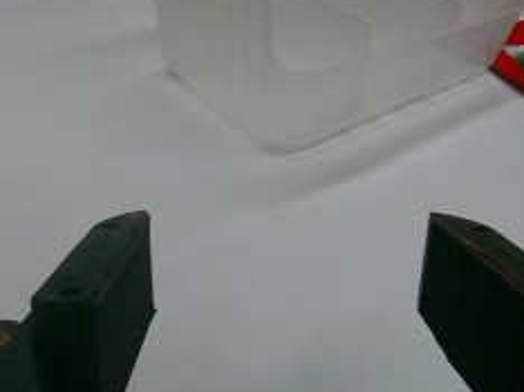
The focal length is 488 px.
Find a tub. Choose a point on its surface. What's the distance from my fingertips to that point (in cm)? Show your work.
Where the fingertips would meet: pixel (283, 252), depth: about 11.4 cm
Tub: pixel (339, 36), depth: about 26.0 cm
Ahead = object depth - fingertip depth = 26.0 - 11.4 = 14.6 cm
Right of the fingertips: about 4.2 cm
Down from the fingertips: about -10.6 cm
Distance = sqrt(ahead^2 + right^2 + down^2) = sqrt(14.6^2 + 4.2^2 + (-10.6)^2) = 18.5 cm
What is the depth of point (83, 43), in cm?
34.5
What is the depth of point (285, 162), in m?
0.263
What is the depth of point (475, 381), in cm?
8.4
